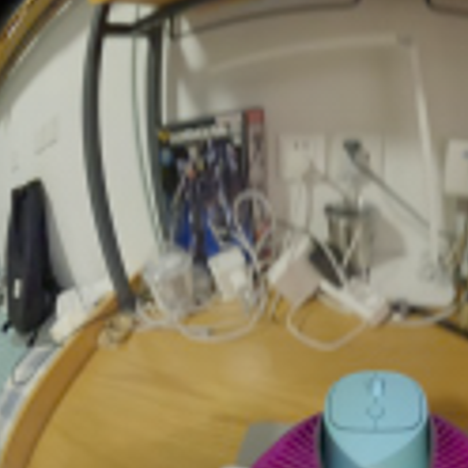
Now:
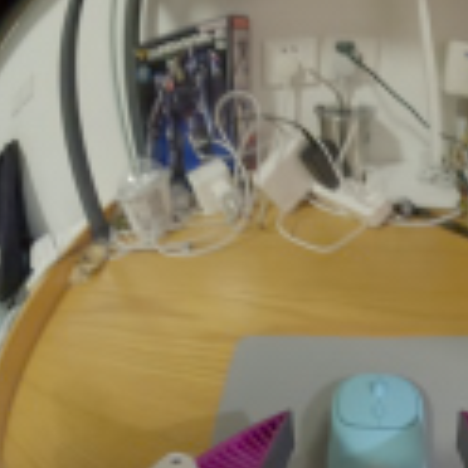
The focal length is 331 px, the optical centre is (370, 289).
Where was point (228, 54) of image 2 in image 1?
[243, 150]
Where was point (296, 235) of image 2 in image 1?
[303, 332]
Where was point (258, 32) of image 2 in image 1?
[272, 125]
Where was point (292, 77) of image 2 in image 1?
[304, 174]
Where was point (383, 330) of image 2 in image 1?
hidden
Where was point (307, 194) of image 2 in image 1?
[316, 289]
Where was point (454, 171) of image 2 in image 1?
[451, 269]
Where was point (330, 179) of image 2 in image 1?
[335, 279]
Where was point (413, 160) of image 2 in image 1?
[414, 257]
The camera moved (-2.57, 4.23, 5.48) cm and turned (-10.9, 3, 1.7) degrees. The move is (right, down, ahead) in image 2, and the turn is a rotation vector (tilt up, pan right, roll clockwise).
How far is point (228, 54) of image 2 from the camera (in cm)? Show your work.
Same point in image 1: (243, 150)
Lens distortion: too large to triangulate
Depth by eye ≈ 35.1 cm
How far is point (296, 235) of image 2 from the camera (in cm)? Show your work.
Same point in image 1: (303, 332)
Lens distortion: small
Corrected for the turn = (303, 332) rotated by (10.9, -3, -1.7) degrees = (286, 271)
Disparity in y = 271 - 235 = 36 px
Pixels from centre = 271 - 289 = -18 px
Depth = (focal length · move down - pixels from centre · move ahead) / disparity = (331 · 4.23 - (-18) · 5.48) / 36 = (1400.13 - (-98.64)) / 36 = 1498.77 / 36 = 41.6 cm
